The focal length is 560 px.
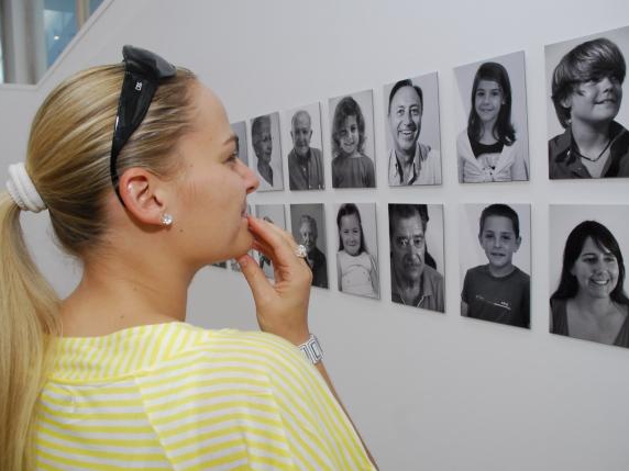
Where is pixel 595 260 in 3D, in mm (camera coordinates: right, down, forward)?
(814, 73, 1633)

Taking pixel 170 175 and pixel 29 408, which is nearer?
pixel 29 408

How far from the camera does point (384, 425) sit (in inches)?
99.1

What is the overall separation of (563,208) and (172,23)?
9.95ft

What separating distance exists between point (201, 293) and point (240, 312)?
526 millimetres

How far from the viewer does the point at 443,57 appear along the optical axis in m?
1.99

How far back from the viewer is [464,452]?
7.10ft

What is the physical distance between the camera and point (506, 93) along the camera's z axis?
1.79 meters

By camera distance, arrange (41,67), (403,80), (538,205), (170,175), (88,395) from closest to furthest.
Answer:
(88,395), (170,175), (538,205), (403,80), (41,67)

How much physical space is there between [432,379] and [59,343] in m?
1.61

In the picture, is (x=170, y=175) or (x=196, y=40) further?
(x=196, y=40)

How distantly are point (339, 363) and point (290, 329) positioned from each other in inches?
56.4

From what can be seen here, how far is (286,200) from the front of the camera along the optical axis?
2928mm

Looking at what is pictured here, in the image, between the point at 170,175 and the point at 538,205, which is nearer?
the point at 170,175

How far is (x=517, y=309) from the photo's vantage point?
1866 mm

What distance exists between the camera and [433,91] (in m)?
2.02

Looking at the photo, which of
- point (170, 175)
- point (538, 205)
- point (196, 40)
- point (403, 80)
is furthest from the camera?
point (196, 40)

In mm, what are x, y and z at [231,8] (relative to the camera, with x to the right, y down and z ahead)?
(-465, -1277, 3170)

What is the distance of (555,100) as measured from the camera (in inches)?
65.2

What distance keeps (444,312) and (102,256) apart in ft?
4.58

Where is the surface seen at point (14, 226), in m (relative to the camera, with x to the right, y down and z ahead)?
(-0.60, -0.02, 1.13)

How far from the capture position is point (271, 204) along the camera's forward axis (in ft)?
9.99

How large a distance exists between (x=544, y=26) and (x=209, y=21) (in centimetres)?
226
